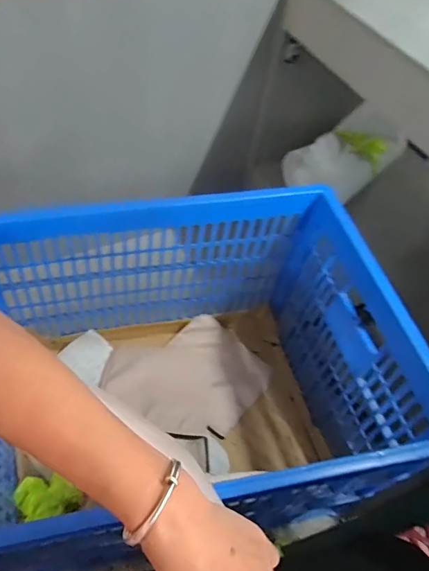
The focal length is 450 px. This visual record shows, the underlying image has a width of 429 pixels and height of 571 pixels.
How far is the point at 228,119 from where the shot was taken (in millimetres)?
1395

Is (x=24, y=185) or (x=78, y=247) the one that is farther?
(x=24, y=185)

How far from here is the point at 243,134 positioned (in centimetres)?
144.5

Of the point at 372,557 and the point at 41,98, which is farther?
the point at 41,98

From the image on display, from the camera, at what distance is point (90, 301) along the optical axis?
1.112 m

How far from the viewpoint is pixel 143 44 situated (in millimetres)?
1209

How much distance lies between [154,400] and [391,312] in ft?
1.993

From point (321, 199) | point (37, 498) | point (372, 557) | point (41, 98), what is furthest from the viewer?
point (41, 98)

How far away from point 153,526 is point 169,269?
0.872 m

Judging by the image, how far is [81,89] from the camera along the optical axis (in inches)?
48.07

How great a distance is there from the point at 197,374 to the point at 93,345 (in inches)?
11.81

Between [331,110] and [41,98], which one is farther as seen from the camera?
[331,110]

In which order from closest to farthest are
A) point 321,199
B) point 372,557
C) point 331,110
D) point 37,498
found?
point 372,557
point 37,498
point 321,199
point 331,110

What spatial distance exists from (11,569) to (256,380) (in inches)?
28.87

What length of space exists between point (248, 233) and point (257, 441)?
0.523 m

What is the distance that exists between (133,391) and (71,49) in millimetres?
883

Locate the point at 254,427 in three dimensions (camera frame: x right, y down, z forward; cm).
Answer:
(10.3, 37.0, 115.2)

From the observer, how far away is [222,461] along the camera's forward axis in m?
1.069

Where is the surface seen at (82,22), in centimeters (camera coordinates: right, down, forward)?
(-32.4, -63.4, 113.8)

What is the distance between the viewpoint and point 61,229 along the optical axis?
92.9 cm

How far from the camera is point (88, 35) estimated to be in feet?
3.802

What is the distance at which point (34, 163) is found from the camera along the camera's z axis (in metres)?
1.262

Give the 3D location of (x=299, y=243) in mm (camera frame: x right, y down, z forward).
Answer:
(203, -97, 1136)
